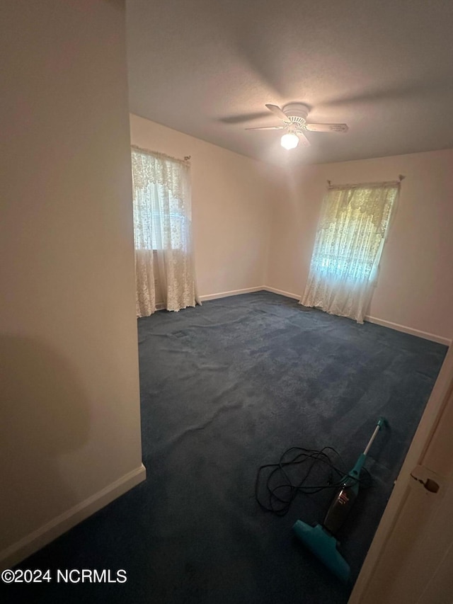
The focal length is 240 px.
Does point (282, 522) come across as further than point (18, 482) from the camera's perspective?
Yes

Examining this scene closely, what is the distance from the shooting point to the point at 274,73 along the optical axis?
167 cm

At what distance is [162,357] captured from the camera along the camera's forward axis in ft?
7.84

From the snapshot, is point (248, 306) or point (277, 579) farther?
point (248, 306)

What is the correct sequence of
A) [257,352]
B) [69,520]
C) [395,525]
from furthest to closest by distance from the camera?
[257,352]
[69,520]
[395,525]

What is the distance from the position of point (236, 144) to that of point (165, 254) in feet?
5.91

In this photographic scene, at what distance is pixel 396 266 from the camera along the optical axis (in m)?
3.38

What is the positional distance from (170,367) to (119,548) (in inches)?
51.9

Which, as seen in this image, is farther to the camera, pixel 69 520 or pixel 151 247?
pixel 151 247

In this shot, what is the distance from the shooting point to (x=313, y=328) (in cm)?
335

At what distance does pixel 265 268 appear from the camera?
4.98 m

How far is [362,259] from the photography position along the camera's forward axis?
3.59 meters

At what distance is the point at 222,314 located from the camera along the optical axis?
3557 millimetres

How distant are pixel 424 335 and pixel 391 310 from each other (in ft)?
1.62

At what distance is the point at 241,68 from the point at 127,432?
234 cm

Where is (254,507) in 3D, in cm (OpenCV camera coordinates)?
(14, 100, 118)

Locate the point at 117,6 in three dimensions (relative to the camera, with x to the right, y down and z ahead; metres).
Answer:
(-0.33, -0.88, 0.72)

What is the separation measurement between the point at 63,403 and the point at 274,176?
4.67 m

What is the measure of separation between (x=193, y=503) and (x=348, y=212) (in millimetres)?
3910

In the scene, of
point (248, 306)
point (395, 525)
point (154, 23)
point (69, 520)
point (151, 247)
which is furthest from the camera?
point (248, 306)

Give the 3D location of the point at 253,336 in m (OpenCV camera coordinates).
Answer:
(0.32, 0.42, 2.96)

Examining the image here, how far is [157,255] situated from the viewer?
3260 mm

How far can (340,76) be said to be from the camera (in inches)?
64.7
